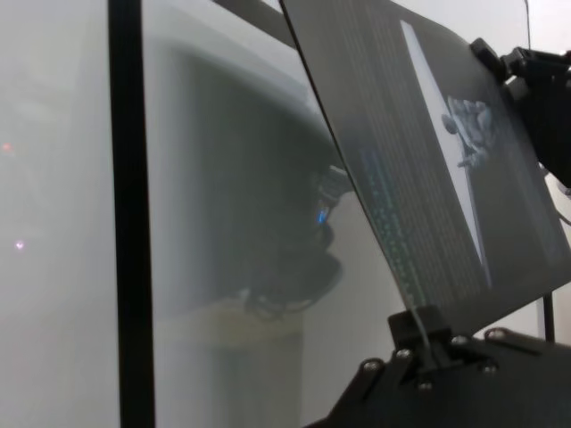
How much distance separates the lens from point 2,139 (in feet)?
0.75
